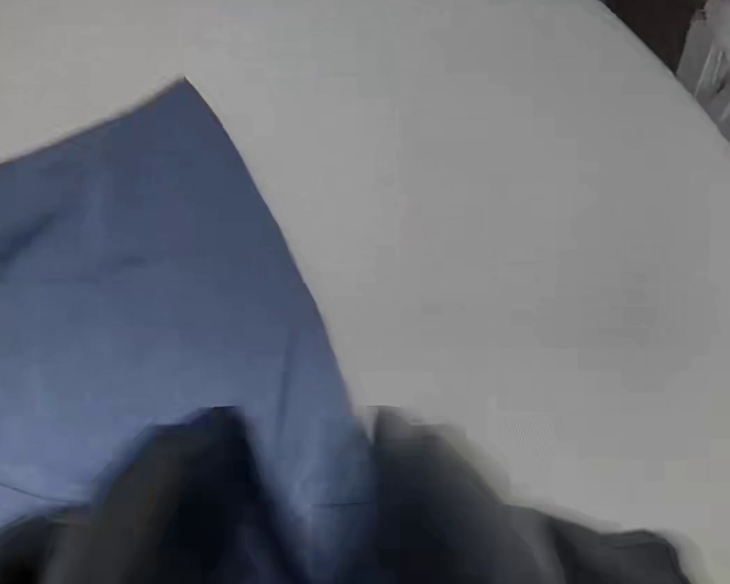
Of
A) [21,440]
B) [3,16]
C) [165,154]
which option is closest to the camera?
[21,440]

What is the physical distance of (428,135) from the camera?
0.620 feet

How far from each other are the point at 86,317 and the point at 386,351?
4.66 inches

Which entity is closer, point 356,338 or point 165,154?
point 356,338

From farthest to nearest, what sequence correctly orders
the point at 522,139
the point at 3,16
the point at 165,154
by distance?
the point at 3,16 → the point at 522,139 → the point at 165,154

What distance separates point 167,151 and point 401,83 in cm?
13.7

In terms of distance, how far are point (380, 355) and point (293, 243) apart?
56mm

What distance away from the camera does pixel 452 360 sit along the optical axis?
143 mm

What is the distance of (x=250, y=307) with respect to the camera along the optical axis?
0.140 metres

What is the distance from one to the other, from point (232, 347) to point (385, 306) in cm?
5.8

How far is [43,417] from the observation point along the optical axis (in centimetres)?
11.4

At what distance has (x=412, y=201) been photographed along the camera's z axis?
0.170 metres

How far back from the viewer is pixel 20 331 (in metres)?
0.123

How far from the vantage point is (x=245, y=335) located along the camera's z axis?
0.444ft

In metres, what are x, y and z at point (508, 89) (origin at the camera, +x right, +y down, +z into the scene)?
(0.095, -0.124, 0.218)

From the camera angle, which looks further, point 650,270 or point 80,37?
point 80,37

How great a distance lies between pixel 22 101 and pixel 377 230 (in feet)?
0.842

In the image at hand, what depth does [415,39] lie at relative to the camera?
23.1 centimetres

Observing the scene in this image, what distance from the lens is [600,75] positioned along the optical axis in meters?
0.250

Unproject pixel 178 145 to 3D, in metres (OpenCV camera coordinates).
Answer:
(-0.092, -0.071, 0.170)

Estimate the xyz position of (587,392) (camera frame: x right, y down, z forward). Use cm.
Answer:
(9.1, 4.3, 14.4)

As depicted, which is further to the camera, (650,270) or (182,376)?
(650,270)

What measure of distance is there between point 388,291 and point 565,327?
78 mm
